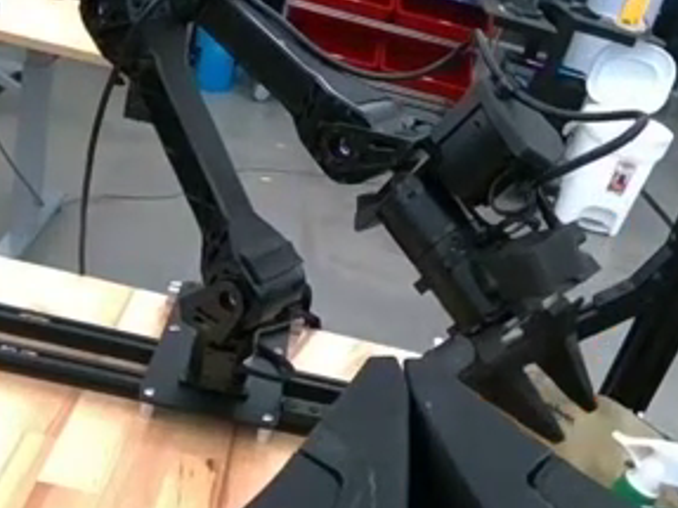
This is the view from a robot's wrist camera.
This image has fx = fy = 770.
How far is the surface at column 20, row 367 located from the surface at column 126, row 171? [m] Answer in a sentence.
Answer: distance from the surface at column 20, row 367 to the surface at column 126, row 171 is roughly 2.557 m
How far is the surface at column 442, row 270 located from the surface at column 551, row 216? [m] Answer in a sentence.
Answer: distance from the surface at column 442, row 270 to the surface at column 551, row 216 is roughly 0.082 m
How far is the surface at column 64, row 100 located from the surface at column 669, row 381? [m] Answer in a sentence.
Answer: distance from the surface at column 64, row 100 to the surface at column 669, row 381 is roughly 2.844 m
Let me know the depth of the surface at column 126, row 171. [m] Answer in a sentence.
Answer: Measured from the camera, the surface at column 126, row 171 is 3.132 m away.
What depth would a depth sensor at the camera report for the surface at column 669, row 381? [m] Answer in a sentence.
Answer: The estimated depth of the surface at column 669, row 381 from the camera is 2.857 m.
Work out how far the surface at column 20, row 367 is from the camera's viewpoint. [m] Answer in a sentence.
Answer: The z-distance from the camera to the surface at column 20, row 367 is 0.682 m.
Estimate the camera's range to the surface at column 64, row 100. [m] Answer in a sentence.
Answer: Relative to the camera, the surface at column 64, row 100 sits at a depth of 3.513 m.
